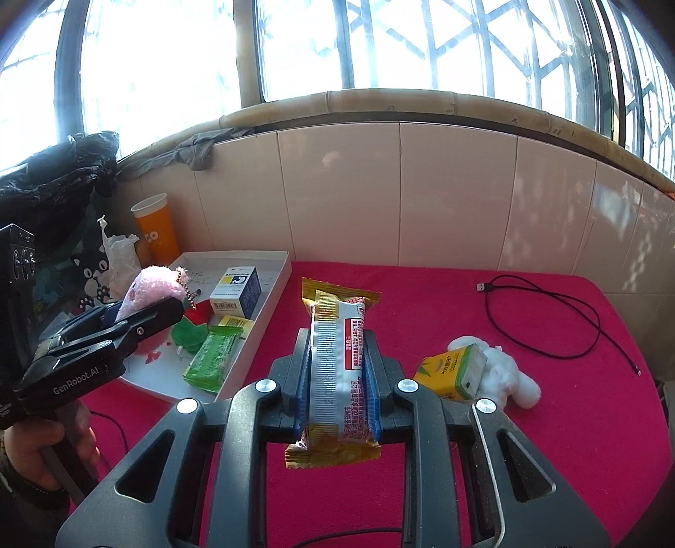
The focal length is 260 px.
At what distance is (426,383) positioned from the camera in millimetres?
221

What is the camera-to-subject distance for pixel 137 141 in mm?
598

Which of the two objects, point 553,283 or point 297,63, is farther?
point 297,63

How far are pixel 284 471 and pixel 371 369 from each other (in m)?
0.193

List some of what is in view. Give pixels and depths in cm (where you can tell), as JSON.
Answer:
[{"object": "red bench", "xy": [570, 422]}, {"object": "yellow carton", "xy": [454, 371], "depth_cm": 20.1}, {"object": "snack bar", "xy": [338, 371], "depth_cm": 9.5}]

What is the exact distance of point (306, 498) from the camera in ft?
0.551

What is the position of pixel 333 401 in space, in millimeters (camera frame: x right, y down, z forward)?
(0, 46, 87)

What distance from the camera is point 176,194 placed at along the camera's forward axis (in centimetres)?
47.9

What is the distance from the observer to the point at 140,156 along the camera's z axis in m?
0.457

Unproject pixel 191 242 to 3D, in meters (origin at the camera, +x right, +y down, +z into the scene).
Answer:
(-0.335, -0.078, 0.545)

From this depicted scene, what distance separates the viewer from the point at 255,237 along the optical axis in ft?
1.640

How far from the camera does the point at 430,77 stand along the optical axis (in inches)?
17.13

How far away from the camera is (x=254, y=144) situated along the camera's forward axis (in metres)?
0.396

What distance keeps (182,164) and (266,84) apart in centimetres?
25.1

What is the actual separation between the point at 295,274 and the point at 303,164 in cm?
19.6

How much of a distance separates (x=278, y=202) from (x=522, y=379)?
456 millimetres

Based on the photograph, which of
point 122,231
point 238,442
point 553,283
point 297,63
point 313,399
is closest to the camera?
point 238,442

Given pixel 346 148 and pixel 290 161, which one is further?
pixel 290 161
